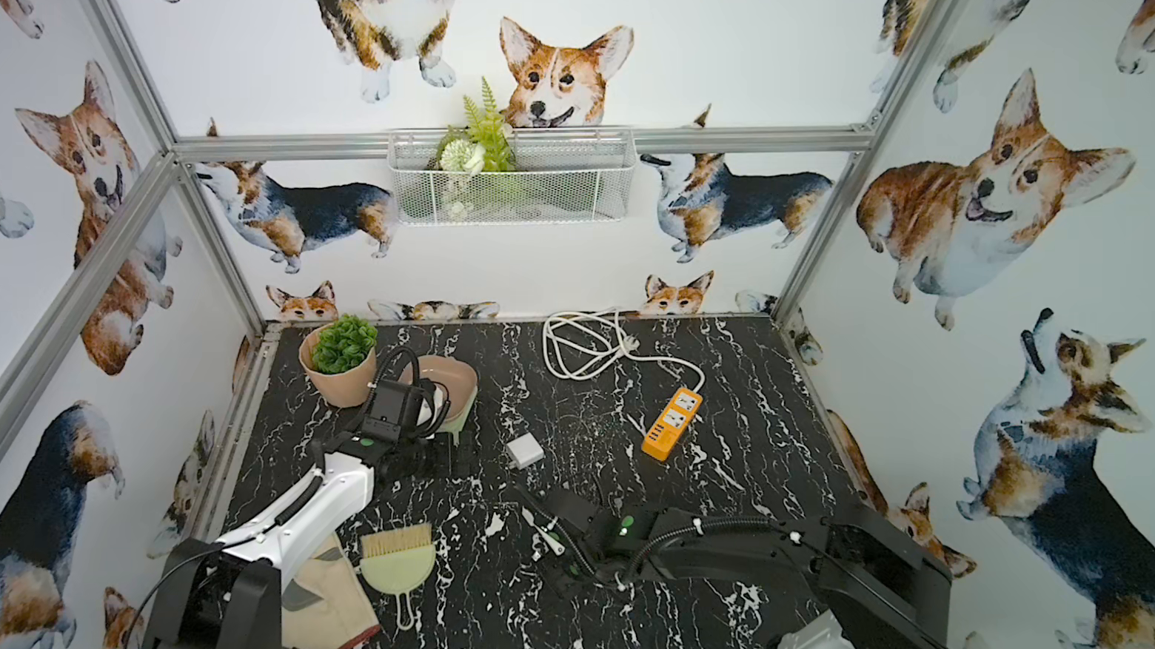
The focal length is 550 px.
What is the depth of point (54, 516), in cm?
68.7
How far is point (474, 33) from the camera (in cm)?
83.5
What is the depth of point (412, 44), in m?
0.842
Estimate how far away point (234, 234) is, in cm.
109.0
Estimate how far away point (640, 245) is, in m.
1.142
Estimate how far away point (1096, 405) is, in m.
0.632
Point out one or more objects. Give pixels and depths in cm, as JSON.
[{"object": "artificial fern with flower", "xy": [477, 152], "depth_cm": 83.2}, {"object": "terracotta pot with plant", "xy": [339, 357], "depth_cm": 102.1}]
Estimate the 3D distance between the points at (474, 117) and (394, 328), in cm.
55.4
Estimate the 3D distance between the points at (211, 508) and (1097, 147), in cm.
134.0
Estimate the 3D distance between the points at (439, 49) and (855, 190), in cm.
77.6
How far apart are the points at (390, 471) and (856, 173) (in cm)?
95.9
